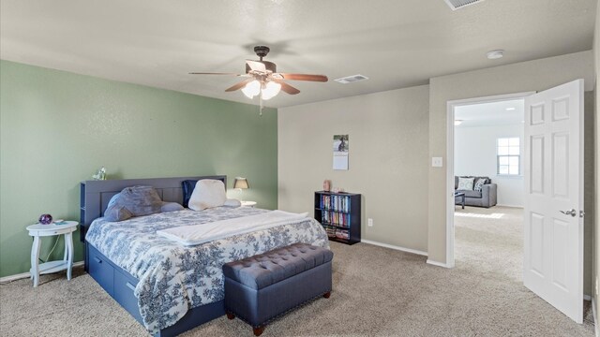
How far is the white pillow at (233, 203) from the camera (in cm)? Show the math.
Opposite edges: (223, 203), (241, 203)
Actual span ≈ 26.7 cm
Span in pixels = 241 − 223 = 18 px
Focal length ≈ 320 px
Depth = focal length × actual span ÷ span in pixels = 320 × 26.7 ÷ 18 = 474.7 cm
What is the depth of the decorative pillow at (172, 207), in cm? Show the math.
Opposite edges: (160, 208), (184, 208)
Actual span ≈ 32.3 cm
Span in pixels = 184 − 160 = 24 px
Depth = focal length × actual span ÷ span in pixels = 320 × 32.3 ÷ 24 = 430.7 cm
